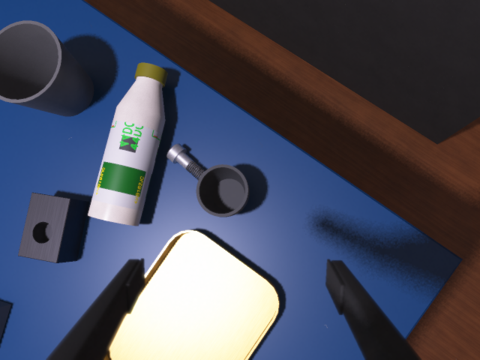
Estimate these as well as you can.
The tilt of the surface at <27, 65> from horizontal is 81 deg.
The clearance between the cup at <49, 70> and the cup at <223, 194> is 0.15 m.
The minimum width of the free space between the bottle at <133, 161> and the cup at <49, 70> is 0.04 m.
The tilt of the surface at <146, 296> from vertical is 90 deg.
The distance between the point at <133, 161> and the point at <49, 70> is 0.16 m.
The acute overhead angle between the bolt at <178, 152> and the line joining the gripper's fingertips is 41 deg.
